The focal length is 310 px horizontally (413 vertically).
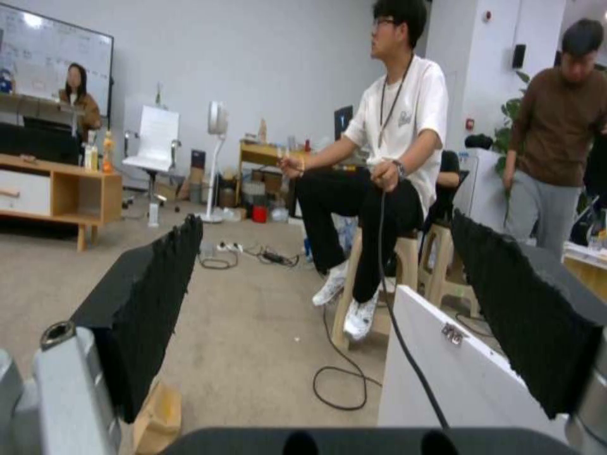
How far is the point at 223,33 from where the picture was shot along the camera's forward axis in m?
4.955

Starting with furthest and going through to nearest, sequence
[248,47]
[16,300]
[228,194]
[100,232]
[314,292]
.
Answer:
[248,47] → [228,194] → [100,232] → [314,292] → [16,300]

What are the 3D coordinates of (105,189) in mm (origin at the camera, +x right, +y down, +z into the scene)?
(-1324, -190, 2028)

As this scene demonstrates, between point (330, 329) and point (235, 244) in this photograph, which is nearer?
point (330, 329)

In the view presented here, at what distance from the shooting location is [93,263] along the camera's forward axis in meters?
1.867

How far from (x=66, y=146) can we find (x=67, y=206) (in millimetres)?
326

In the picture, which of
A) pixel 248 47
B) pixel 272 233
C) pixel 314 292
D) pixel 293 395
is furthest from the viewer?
pixel 248 47

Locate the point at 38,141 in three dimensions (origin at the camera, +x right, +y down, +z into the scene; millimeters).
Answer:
(-1821, -439, 2086)

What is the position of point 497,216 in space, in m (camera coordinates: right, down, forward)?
(2.203, -0.094, 3.501)

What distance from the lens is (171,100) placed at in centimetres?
492.9

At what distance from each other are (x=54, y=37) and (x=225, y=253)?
4.098 m

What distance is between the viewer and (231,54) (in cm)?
502.2

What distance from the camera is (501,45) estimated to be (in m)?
4.026

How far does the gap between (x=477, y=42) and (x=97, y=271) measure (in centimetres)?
455.0

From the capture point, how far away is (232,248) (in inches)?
104.64

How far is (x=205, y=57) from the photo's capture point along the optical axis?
4.947m

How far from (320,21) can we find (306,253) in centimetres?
378.0

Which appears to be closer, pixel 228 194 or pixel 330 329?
pixel 330 329

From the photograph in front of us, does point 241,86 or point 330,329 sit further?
point 241,86

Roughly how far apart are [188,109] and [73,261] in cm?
356.0

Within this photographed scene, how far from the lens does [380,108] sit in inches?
60.07

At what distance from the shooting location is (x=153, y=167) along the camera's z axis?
336.6cm

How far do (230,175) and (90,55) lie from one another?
251.7 cm
